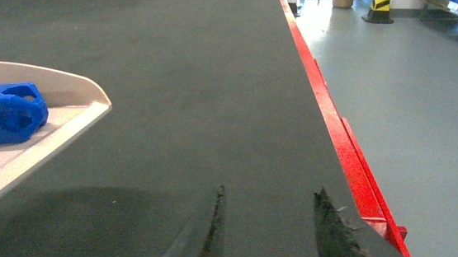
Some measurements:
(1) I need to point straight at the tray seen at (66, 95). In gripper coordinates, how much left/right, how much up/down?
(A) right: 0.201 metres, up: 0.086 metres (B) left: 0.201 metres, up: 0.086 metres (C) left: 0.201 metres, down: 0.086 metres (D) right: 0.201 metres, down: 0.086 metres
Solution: (C)
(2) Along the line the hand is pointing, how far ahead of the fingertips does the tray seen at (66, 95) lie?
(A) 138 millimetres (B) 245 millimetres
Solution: (B)
